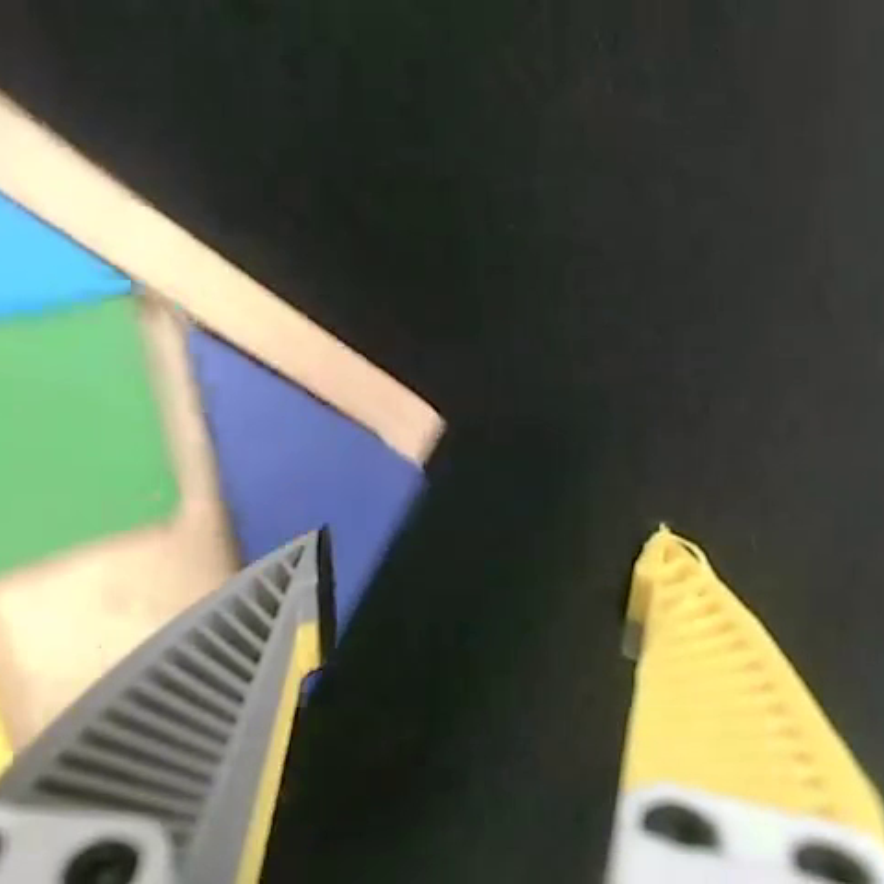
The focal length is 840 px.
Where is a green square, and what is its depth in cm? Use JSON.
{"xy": [24, 422], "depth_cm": 12.3}
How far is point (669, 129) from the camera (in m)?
0.192
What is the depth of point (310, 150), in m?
0.143
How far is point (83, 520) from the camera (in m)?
0.130
